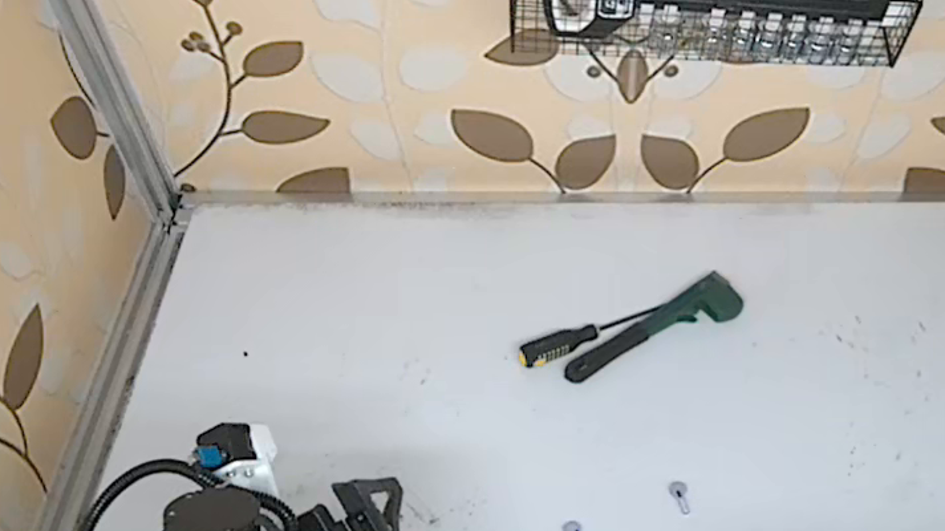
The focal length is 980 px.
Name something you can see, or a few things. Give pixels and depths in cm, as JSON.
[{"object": "black yellow screwdriver", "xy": [532, 355], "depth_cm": 105.1}, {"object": "green pipe wrench", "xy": [714, 298], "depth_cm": 110.9}]
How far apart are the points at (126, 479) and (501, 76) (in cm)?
61.9
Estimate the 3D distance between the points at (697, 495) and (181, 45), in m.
0.751
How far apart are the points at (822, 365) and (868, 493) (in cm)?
15.8
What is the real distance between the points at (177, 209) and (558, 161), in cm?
49.5
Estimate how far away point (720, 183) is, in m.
1.243
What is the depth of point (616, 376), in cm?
106.5
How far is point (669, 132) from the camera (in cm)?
119.0
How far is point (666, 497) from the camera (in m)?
0.969
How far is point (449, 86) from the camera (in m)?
1.129
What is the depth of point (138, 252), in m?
1.234
